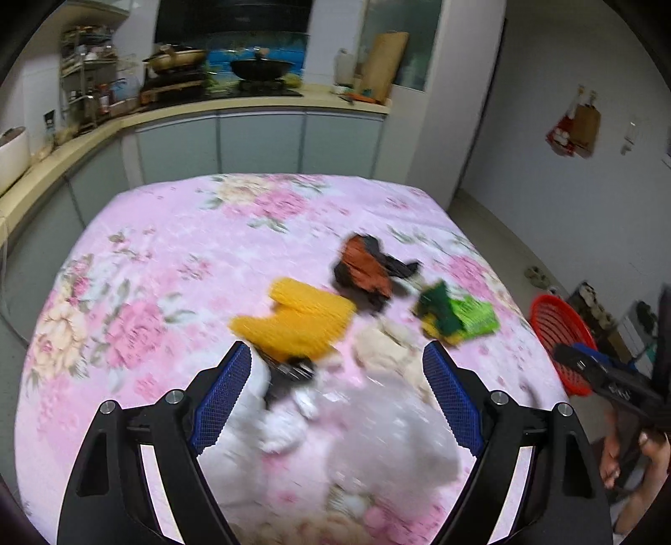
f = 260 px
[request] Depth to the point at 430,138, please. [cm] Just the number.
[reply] 88
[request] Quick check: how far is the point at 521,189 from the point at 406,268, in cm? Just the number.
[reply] 213
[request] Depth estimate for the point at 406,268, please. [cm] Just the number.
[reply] 27
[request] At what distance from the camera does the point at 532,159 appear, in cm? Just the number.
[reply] 144
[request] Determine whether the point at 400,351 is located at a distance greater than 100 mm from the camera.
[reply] Yep.
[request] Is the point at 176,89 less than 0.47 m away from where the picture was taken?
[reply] Nope.
